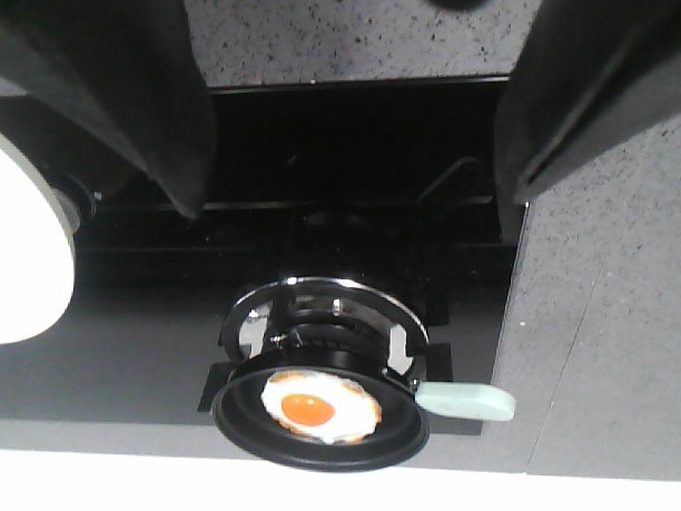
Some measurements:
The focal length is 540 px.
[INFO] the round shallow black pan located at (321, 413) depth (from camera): 41.8 cm
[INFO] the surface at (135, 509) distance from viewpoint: 66.3 cm
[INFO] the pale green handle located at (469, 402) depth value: 31.8 cm
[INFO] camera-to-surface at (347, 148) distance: 33.1 cm
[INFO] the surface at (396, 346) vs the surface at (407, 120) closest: the surface at (407, 120)
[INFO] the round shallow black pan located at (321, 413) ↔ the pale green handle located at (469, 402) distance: 14.0 cm
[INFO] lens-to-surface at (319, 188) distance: 35.5 cm
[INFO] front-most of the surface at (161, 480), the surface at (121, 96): the surface at (121, 96)
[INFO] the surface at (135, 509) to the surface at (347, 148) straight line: 56.5 cm
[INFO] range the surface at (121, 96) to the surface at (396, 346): 38.7 cm
